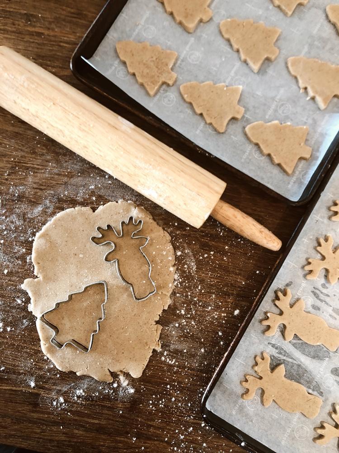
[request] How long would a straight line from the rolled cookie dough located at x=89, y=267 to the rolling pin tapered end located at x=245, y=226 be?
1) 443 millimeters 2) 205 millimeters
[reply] 2)
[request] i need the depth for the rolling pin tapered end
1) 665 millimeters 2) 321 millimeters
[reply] 1)
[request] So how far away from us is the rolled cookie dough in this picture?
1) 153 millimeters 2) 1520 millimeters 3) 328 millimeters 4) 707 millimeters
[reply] 4)
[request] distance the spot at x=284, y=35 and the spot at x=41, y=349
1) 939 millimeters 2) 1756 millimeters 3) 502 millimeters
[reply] 3)
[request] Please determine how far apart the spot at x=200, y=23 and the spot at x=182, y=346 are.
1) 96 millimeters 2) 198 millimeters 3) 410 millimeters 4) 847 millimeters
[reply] 3)
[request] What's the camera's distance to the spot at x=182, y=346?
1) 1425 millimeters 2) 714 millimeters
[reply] 2)
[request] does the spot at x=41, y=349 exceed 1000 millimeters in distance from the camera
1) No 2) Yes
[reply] 1)
